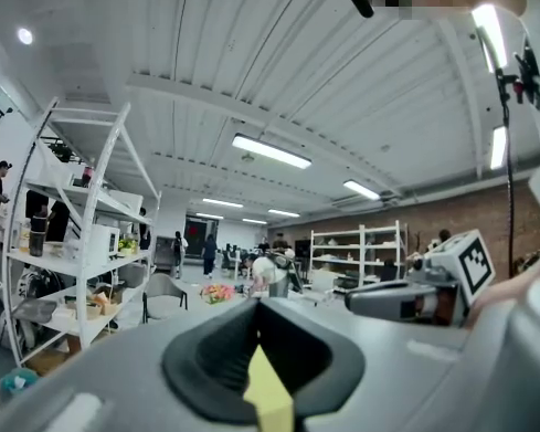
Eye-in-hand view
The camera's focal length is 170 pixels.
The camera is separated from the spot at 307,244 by 591.3 cm.
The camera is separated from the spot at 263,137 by 246.3 cm.
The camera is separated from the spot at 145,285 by 168.5 cm.
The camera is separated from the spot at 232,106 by 166.5 cm.
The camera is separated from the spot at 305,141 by 217.7 cm.
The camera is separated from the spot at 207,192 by 503.4 cm.
